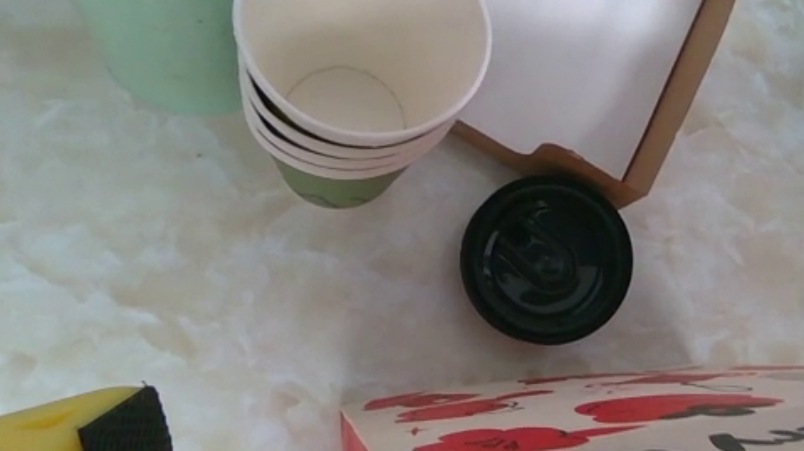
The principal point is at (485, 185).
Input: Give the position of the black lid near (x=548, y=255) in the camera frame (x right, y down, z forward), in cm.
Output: (3.4, 3.9, 36.5)
